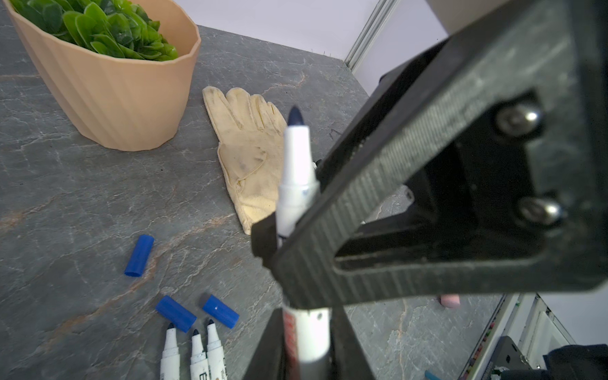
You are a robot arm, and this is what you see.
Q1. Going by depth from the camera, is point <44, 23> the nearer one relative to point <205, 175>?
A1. yes

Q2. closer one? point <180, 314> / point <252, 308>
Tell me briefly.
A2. Point <180, 314>, it seems.

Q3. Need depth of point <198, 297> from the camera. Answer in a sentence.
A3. Its depth is about 226 mm.

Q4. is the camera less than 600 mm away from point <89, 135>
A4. yes

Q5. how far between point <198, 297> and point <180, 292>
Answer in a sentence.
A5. It's about 18 mm.

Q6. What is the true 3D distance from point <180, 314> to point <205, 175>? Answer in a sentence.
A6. They're about 154 mm apart.

